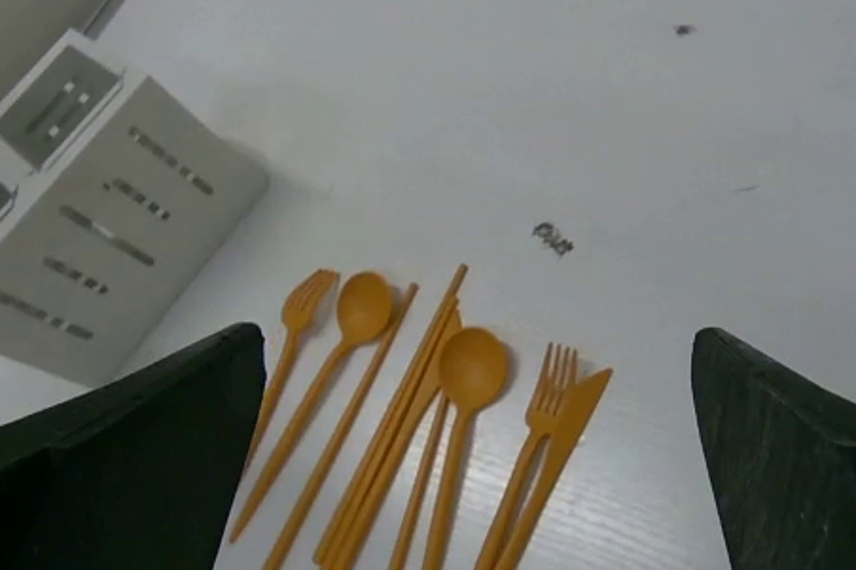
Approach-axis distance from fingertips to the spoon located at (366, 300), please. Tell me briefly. 18.9 cm ahead.
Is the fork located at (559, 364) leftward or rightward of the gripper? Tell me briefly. Right!
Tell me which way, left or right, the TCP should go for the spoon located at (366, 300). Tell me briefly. Easy: left.
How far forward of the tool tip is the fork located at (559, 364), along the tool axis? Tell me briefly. About 13.3 cm.
